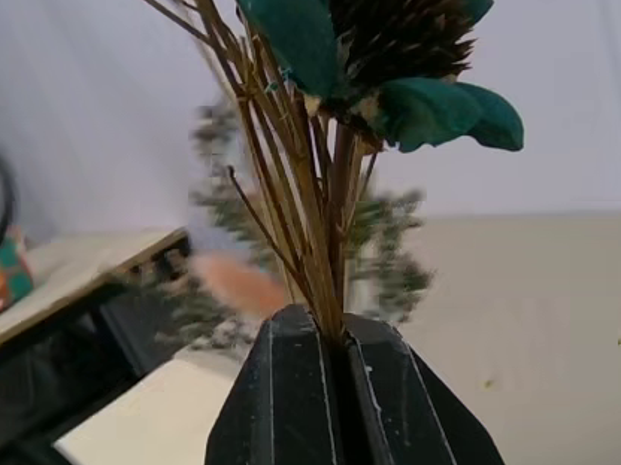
| the spot at [263, 54] or the spot at [542, 368] in front | the spot at [263, 54] |
| the spot at [338, 342] or the spot at [545, 356] in front | the spot at [338, 342] |
| point-to-point distance the spot at [263, 54]–the spot at [290, 175] | 1.9 cm |
